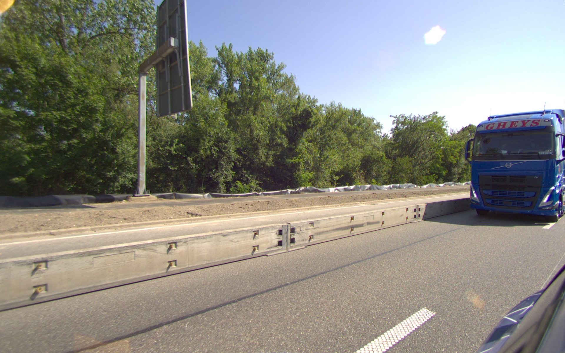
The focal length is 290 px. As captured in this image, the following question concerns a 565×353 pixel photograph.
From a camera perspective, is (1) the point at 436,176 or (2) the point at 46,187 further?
(1) the point at 436,176

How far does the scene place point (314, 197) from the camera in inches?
595

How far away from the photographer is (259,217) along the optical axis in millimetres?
10020

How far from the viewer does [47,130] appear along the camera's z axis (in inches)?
516

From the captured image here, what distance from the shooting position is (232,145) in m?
17.6

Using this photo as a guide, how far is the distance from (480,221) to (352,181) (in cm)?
1852

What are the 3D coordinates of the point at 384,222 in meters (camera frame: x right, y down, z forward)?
(2.96, 1.33, 8.16)

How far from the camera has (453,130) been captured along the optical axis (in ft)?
147

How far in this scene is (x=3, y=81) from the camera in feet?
36.9

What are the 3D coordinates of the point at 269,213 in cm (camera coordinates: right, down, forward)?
(-34, 147, 1112)

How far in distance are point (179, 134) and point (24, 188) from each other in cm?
748

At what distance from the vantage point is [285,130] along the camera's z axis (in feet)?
72.9

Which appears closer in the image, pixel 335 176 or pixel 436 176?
pixel 335 176

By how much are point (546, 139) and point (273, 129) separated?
1476cm

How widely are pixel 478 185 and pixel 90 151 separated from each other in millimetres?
15840

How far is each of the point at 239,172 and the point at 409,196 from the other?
446 inches

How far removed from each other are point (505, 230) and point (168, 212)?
32.9 feet

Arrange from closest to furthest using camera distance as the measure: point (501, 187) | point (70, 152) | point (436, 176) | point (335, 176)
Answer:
point (501, 187)
point (70, 152)
point (335, 176)
point (436, 176)

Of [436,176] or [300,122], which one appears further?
[436,176]

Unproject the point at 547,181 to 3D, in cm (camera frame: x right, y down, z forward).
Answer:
(860, 27, 934)

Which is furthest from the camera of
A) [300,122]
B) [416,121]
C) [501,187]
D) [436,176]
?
[436,176]

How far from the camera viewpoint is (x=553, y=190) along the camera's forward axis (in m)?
9.27

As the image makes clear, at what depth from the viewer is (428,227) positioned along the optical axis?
27.7 feet
